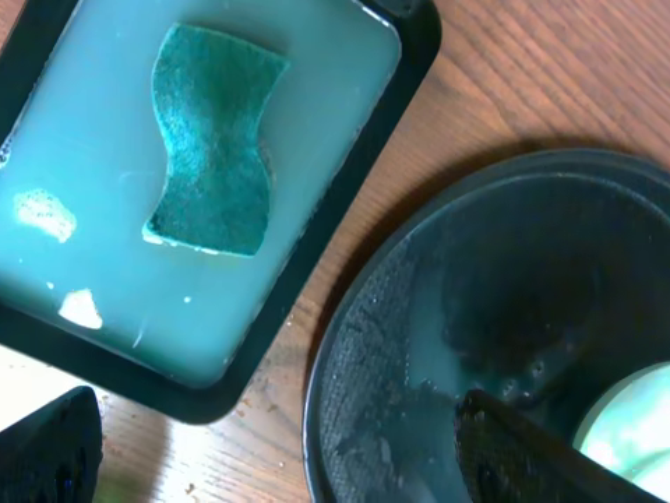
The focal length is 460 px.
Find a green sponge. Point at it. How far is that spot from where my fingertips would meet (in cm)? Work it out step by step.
Where the fingertips would meet: pixel (273, 412), depth ≈ 9.5 cm
Green sponge: pixel (212, 140), depth ≈ 24.6 cm
Forward = object depth − fingertip depth = 24.6 − 9.5 = 15.1 cm
Right of the fingertips ≈ -3.5 cm
Down from the fingertips ≈ -9.4 cm
Total distance = √(forward² + right² + down²) = √(15.1² + (-3.5)² + (-9.4)²) = 18.1 cm
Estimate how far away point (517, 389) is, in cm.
33.8
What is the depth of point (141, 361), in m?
0.28
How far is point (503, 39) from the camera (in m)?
0.29
